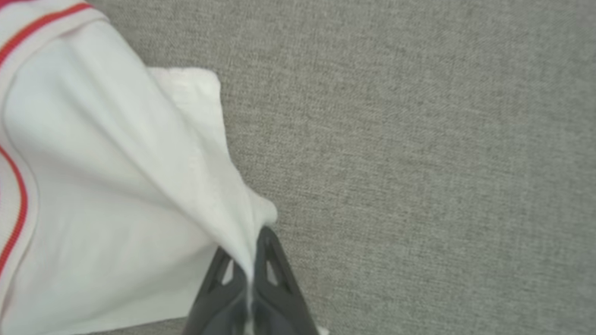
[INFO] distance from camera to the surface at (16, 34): 11 centimeters
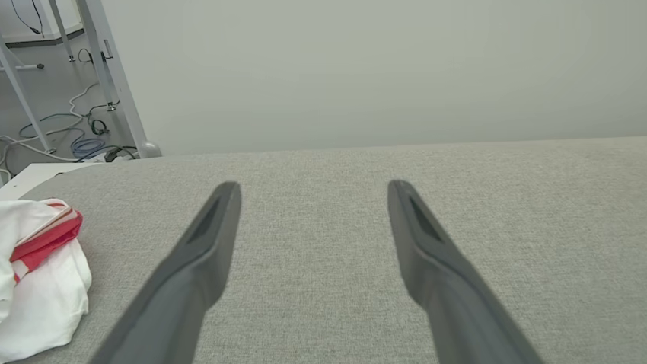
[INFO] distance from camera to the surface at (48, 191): 42 centimeters
